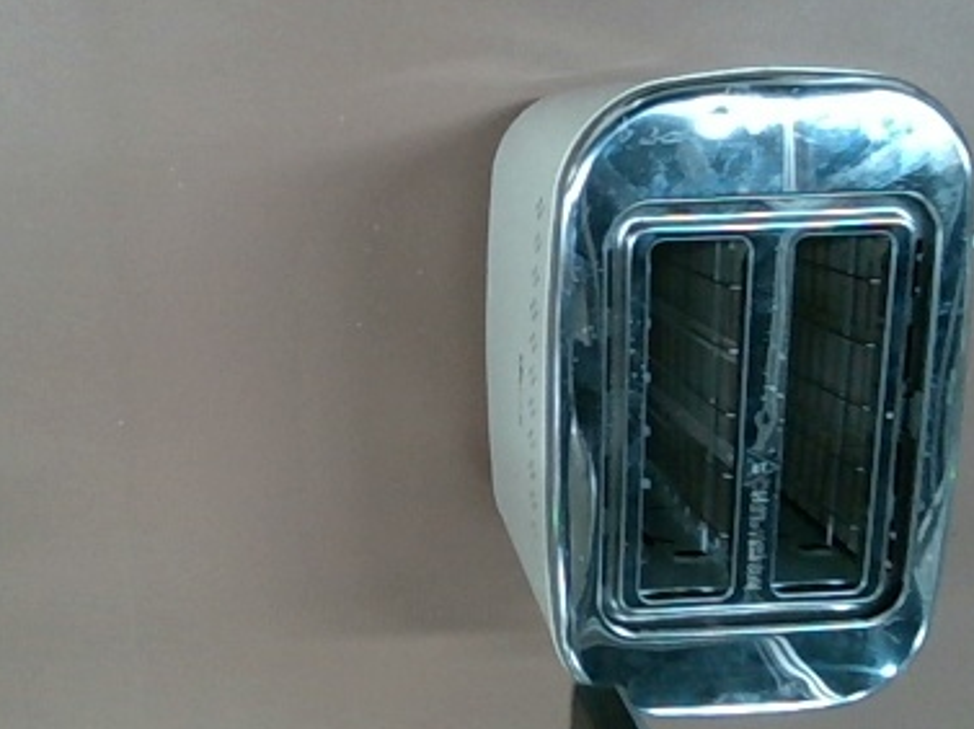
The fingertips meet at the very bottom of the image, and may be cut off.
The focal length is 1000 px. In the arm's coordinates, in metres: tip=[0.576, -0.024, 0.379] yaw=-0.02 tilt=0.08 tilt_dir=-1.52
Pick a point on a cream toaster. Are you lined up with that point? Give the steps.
Cream toaster: pixel (758, 386)
Where the gripper would land: (318, 314)
Offset right in the image ≈ 0.166 m
Offset up in the image ≈ 0.000 m
Image right, in the arm's axes = (cos(yaw), sin(yaw)) = (cos(-0.02), sin(-0.02)) = (1.000, -0.020)
Image up, in the arm's axes = (-sin(yaw), cos(yaw)) = (0.020, 1.000)
Move = offset right × image right + offset up × image up = 0.166 × (1.000, -0.020) + 0.000 × (0.020, 1.000) = (0.166, -0.003) m
New position = tip + move = (0.576, -0.024) + (0.166, -0.003) = (0.742, -0.027) m
Length of the move = √(0.166² + (-0.003)²) = 0.166 m
Lined up (within 0.02 m)? 0.166 ≥ 0.02, so no
